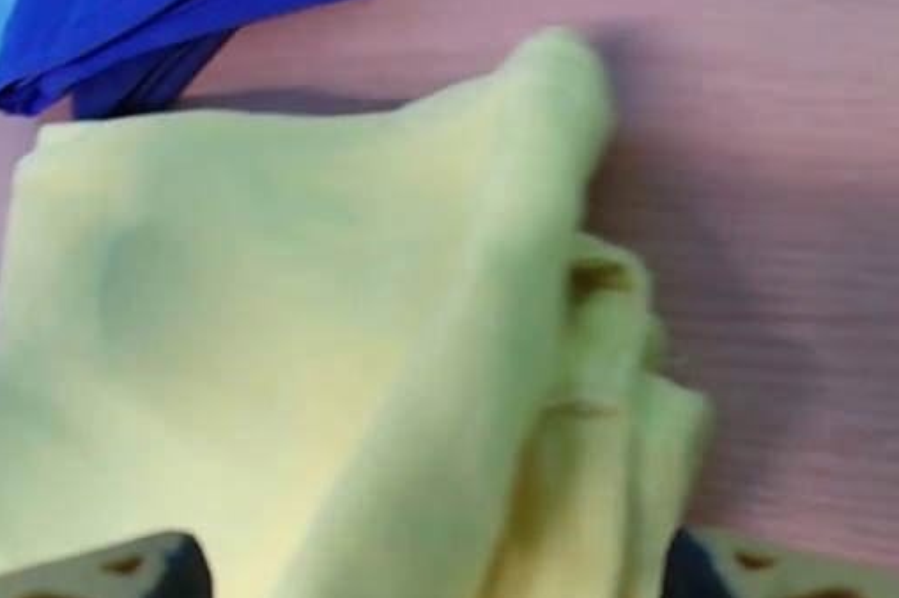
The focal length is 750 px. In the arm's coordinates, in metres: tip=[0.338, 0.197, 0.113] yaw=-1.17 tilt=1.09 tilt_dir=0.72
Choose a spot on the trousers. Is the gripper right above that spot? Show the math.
Trousers: at (314, 356)
Where the gripper would land: (606, 567)
Offset right in the image ≈ -0.091 m
Offset up in the image ≈ 0.066 m
Image right, in the arm's axes = (cos(yaw), sin(yaw)) = (cos(-1.17), sin(-1.17)) = (0.390, -0.921)
Image up, in the arm's axes = (-sin(yaw), cos(yaw)) = (0.921, 0.390)
Move = offset right × image right + offset up × image up = -0.091 × (0.390, -0.921) + 0.066 × (0.921, 0.390) = (0.025, 0.110) m
Target = tip + move = (0.338, 0.197) + (0.025, 0.110) = (0.363, 0.307) m
Length of the move = √(0.025² + 0.110²) = 0.113 m
Lined up (within 0.02 m)? 0.113 ≥ 0.02, so no
